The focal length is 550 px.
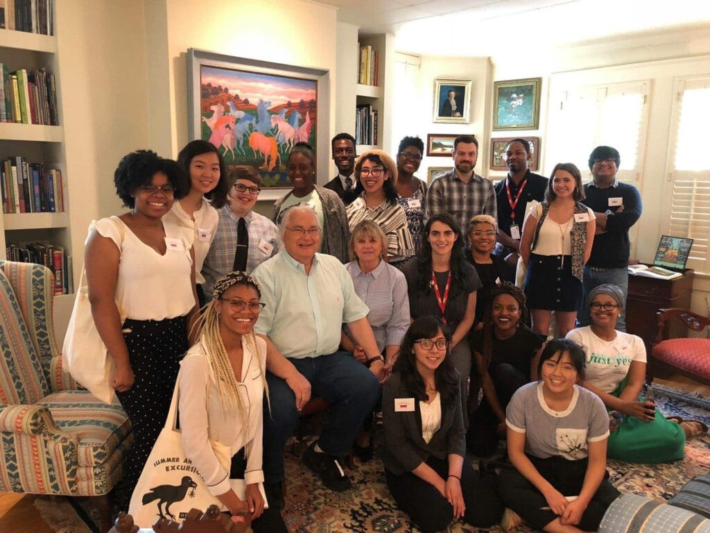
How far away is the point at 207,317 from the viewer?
2.12 m

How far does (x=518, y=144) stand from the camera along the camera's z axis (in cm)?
424

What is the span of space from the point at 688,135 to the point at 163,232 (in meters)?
4.73

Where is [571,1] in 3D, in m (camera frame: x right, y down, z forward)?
(1.61, -1.97, 4.08)

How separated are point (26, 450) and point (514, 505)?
2.02 meters

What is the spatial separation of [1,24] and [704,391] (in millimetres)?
5233

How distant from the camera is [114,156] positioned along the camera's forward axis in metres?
3.68

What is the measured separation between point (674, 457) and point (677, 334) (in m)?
2.12

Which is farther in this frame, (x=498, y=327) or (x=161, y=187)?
(x=498, y=327)

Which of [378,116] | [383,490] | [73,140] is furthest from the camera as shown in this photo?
[378,116]

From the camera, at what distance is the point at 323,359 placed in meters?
2.76

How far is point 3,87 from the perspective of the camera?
3.21 meters

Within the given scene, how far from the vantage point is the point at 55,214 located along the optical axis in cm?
349

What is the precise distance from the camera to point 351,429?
2.67m

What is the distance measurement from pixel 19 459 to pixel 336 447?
1.35 meters

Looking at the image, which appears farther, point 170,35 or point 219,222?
point 170,35

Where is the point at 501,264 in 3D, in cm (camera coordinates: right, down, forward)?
(93, -2, 346)

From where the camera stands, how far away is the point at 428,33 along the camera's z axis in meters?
5.16

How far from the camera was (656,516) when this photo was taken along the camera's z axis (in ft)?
6.33

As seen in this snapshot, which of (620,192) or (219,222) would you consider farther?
(620,192)

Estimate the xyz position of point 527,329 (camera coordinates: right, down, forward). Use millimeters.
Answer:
(988, 360, 3143)

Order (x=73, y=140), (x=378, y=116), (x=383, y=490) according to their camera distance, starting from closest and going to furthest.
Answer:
(x=383, y=490), (x=73, y=140), (x=378, y=116)

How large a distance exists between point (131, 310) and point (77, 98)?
2.03 meters
